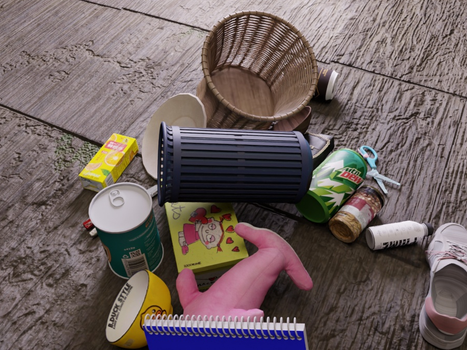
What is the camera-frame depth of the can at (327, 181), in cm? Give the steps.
Edges: (359, 153), (303, 216)
Physical span across the view ≈ 16.0 cm
Span in pixels = √((359 − 303)² + (216 − 153)²) = 84 px
Focal length ≈ 480 px
Depth = focal length × physical span ÷ span in pixels = 480 × 16.0 ÷ 84 = 91.4 cm
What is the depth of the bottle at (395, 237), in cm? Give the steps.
Edges: (365, 239), (433, 228)
Physical span across the view ≈ 12.2 cm
Span in pixels = √((433 − 365)² + (239 − 228)²) = 69 px
Depth = focal length × physical span ÷ span in pixels = 480 × 12.2 ÷ 69 = 84.9 cm
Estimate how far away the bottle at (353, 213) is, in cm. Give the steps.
Edges: (379, 189), (335, 237)
Physical span across the view ≈ 11.9 cm
Span in pixels = √((379 − 335)² + (237 − 189)²) = 65 px
Depth = focal length × physical span ÷ span in pixels = 480 × 11.9 ÷ 65 = 87.9 cm
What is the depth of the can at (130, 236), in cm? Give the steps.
Edges: (113, 183), (140, 270)
Physical span across the view ≈ 15.3 cm
Span in pixels = √((140 − 113)² + (270 − 183)²) = 91 px
Depth = focal length × physical span ÷ span in pixels = 480 × 15.3 ÷ 91 = 80.7 cm
